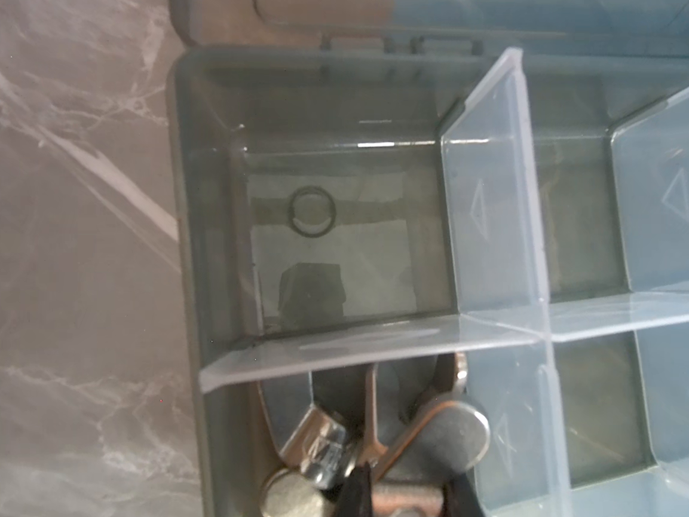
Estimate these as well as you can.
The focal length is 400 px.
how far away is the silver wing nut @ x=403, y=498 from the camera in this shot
8.2 centimetres
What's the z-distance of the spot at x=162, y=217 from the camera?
13.8 centimetres
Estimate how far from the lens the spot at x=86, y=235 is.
13.6 centimetres
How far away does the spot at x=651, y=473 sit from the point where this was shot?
13.6 centimetres
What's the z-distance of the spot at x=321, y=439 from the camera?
11.7 centimetres
